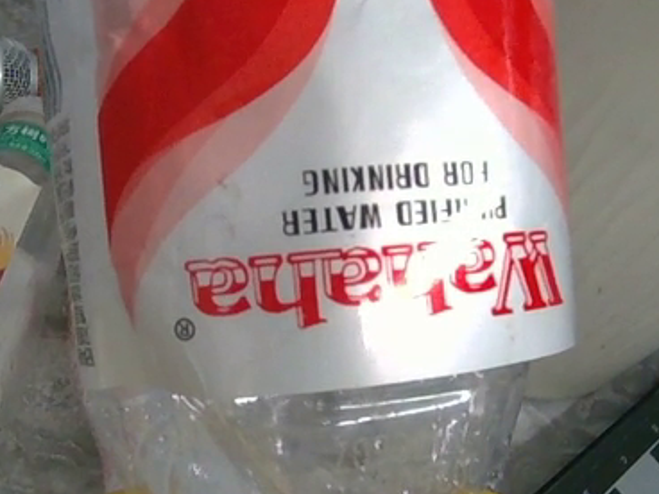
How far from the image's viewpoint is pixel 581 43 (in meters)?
0.27

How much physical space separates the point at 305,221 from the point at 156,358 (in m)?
0.02

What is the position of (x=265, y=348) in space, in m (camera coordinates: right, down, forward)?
(-0.006, 0.009, 0.065)

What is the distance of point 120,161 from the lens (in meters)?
0.07

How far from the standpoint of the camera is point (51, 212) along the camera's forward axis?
329 millimetres

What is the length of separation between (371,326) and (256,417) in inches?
0.56

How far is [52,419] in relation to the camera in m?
0.31

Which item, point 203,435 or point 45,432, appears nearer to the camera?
point 203,435

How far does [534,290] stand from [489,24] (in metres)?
0.03

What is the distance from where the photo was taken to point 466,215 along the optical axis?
0.07 metres

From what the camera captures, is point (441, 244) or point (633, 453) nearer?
point (441, 244)

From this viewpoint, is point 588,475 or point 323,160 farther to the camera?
point 588,475

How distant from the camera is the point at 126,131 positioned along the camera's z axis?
0.07m

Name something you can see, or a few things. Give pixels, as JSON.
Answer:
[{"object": "Wahaha water bottle", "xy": [301, 145]}]

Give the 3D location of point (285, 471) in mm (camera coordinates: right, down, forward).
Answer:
(-4, 22, 69)

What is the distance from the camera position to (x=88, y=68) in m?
0.07

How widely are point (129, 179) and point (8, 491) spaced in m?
0.27

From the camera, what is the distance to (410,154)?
0.07m
